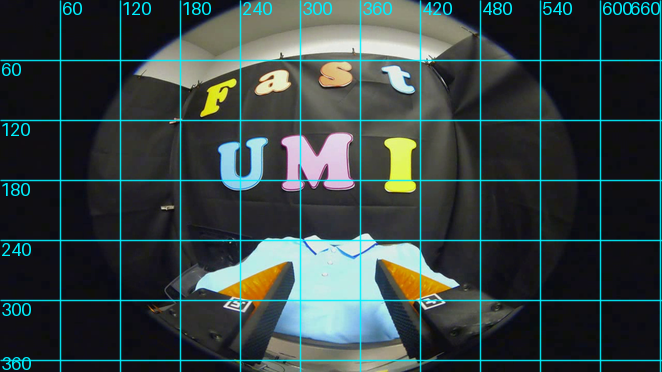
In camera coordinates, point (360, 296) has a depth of 7.4 inches.
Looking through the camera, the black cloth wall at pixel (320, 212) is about 31.1 inches away.
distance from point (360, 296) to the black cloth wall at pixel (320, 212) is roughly 24.2 inches
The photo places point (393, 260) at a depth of 10.9 inches.
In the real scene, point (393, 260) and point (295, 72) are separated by 42.9 inches, point to point.
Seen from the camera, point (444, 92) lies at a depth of 26.0 inches.
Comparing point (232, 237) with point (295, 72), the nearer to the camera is point (232, 237).
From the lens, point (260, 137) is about 30.2 inches away.
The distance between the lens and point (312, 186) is 30.8 inches.
